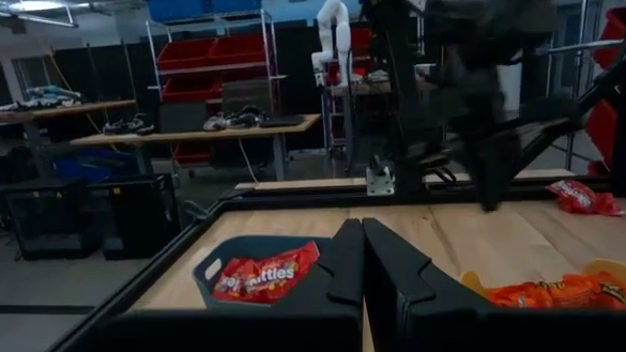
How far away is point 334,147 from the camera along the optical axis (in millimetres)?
3679

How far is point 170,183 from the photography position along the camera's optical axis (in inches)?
95.52

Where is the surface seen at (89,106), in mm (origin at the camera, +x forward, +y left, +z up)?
(3278, 2085, 649)

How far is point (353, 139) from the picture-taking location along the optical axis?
300.3cm

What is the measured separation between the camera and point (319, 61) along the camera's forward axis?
8.606 feet

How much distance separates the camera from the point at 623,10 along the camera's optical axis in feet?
4.349

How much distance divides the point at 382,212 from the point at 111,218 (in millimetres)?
2272

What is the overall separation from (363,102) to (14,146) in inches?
123.55

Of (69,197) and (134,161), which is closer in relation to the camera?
(69,197)

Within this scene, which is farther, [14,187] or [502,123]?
[14,187]

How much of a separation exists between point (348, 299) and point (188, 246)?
1.754 ft

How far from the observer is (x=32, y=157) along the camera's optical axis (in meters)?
3.120

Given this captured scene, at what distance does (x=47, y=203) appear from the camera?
2.381 meters

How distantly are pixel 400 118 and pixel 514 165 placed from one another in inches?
9.60

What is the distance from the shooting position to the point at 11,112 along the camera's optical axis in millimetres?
2892

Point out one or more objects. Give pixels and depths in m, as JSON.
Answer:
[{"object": "blue tray", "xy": [260, 277], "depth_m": 0.356}]

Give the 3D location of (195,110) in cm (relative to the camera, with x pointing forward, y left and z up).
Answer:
(264.9, 88.8, 49.4)

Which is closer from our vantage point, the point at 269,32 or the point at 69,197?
the point at 69,197
